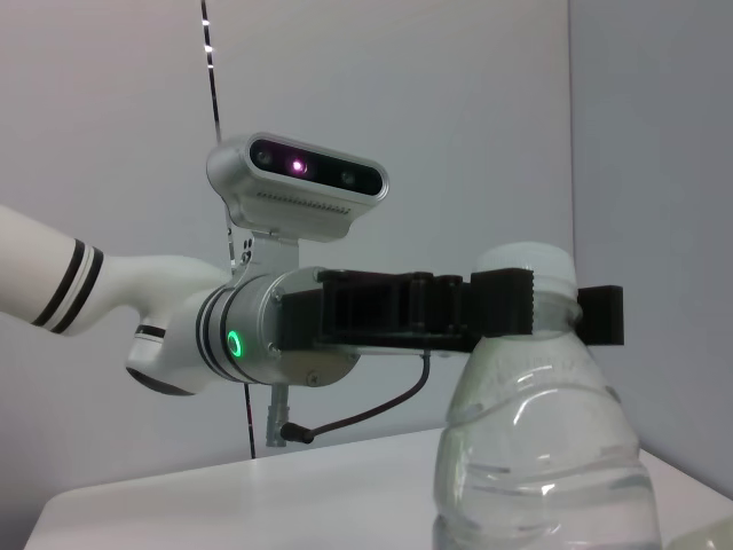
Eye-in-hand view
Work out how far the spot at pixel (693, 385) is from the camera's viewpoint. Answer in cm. Estimated at 64.8 cm.
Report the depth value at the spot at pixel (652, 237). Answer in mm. Its depth is about 682 mm.
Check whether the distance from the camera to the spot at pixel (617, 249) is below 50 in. yep
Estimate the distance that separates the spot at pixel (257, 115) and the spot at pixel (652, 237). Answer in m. Looks like 0.418 m.
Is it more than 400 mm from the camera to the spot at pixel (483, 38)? yep
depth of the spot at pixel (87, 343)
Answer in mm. Maybe 720 mm.
